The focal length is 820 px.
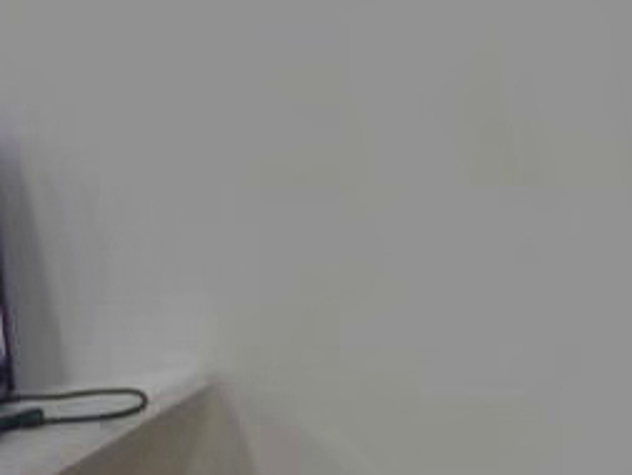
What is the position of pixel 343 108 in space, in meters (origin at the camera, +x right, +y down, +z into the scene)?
(0.024, -0.105, 0.702)

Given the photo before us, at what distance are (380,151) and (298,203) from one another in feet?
0.275

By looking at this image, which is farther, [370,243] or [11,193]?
[11,193]

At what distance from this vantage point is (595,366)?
643 millimetres

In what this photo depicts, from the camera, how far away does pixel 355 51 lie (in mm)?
697

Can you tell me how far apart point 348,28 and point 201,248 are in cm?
22.7

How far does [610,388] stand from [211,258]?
0.358 meters

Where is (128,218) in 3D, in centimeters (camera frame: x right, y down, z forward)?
(-17.1, -1.6, 76.5)

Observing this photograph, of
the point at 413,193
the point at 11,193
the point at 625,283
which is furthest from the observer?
the point at 11,193

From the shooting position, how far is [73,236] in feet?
2.567

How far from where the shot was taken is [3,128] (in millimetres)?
803

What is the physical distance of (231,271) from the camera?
0.735m

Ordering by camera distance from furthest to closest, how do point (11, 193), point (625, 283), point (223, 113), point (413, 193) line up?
1. point (11, 193)
2. point (223, 113)
3. point (413, 193)
4. point (625, 283)

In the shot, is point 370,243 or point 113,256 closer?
point 370,243

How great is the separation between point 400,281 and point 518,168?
13.1 cm

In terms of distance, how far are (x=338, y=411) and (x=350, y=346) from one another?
59mm

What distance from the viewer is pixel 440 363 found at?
0.681 metres

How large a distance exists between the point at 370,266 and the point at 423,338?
75mm

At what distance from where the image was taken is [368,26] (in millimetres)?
693

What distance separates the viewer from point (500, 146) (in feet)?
2.173

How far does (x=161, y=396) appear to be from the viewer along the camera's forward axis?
640 mm

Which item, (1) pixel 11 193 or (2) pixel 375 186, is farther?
(1) pixel 11 193

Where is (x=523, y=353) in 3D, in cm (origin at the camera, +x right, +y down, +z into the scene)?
(16.9, 9.5, 66.0)
